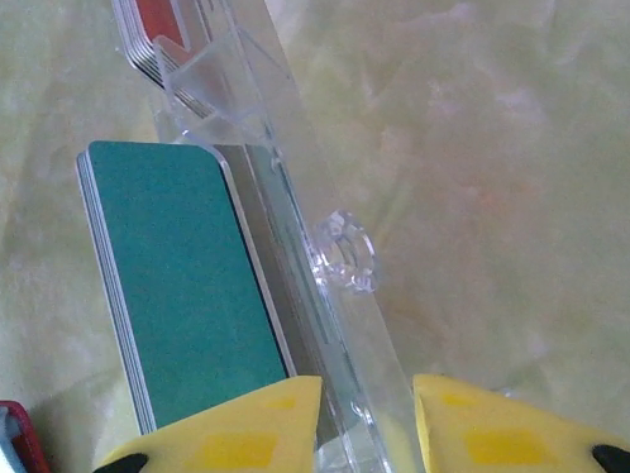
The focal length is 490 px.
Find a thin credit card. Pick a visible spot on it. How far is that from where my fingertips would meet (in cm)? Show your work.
Where the fingertips would meet: pixel (369, 396), depth ≈ 9.3 cm
Thin credit card: pixel (200, 338), depth ≈ 11.0 cm
Forward = object depth − fingertip depth = 11.0 − 9.3 = 1.7 cm
Right of the fingertips ≈ -3.8 cm
Down from the fingertips ≈ -0.6 cm
Straight-line distance = √(forward² + right² + down²) = √(1.7² + (-3.8)² + (-0.6)²) = 4.2 cm
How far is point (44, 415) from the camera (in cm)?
26.0
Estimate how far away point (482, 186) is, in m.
0.17
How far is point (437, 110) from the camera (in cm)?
18.1
